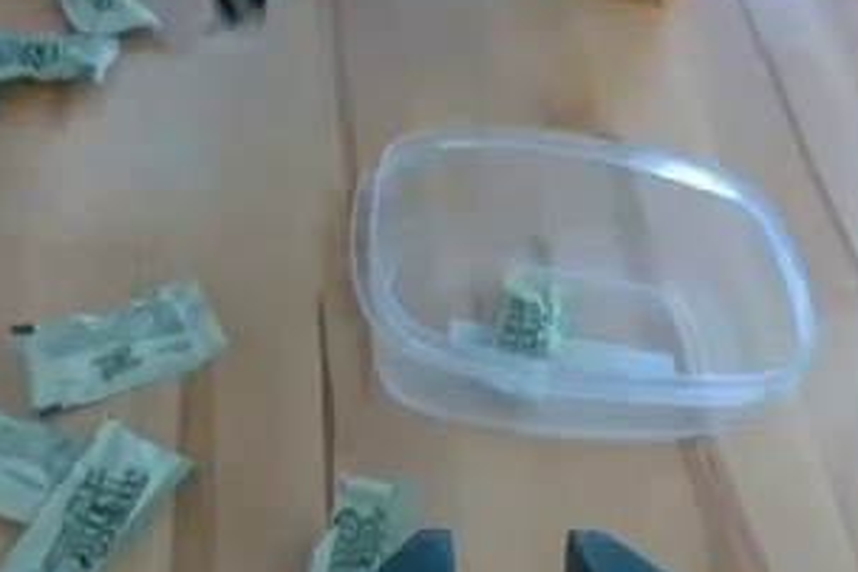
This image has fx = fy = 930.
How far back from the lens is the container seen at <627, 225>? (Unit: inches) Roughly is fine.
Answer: 14
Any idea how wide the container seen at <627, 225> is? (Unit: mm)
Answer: 101
